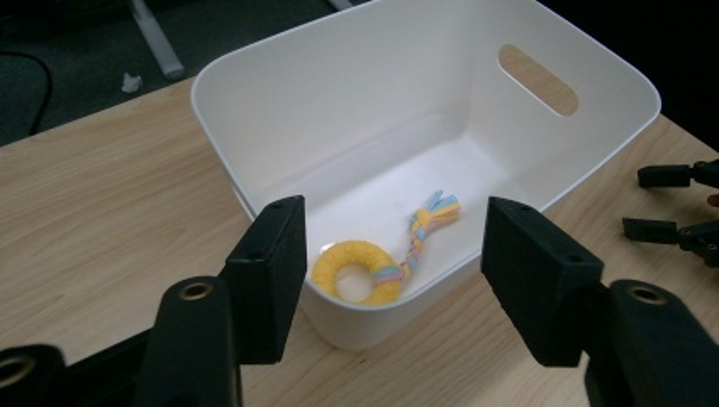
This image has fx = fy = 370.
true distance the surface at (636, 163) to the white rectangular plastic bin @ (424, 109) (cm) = 25.1
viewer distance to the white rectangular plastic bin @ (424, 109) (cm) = 38.6
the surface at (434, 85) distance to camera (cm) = 36.5
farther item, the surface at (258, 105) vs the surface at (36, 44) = surface at (36, 44)
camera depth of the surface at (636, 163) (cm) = 41.0
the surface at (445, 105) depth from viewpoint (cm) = 38.7
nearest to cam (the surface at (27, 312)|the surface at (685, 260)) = surface at (27, 312)
